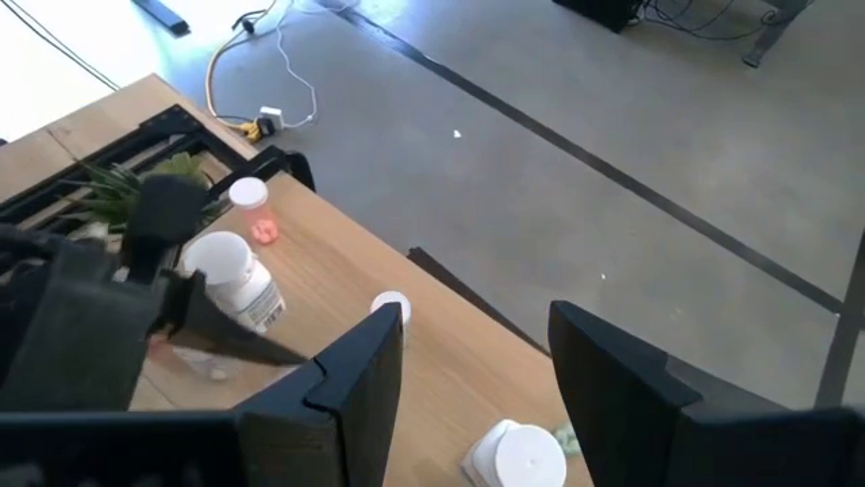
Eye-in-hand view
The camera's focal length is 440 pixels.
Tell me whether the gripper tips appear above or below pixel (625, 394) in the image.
In the image, the gripper tips are above pixel (625, 394).
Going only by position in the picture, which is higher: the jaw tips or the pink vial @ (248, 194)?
The pink vial @ (248, 194) is higher in the picture.
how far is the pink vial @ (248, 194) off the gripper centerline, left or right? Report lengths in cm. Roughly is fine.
From here, 16 cm to the left.
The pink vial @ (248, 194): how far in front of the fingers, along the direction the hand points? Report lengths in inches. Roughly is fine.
9 in in the pointing direction.
